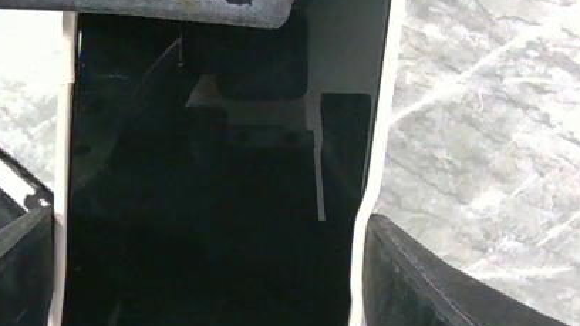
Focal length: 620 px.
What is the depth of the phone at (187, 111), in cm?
13.9
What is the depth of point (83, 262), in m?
0.14
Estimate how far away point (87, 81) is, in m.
0.14
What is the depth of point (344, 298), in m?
0.14
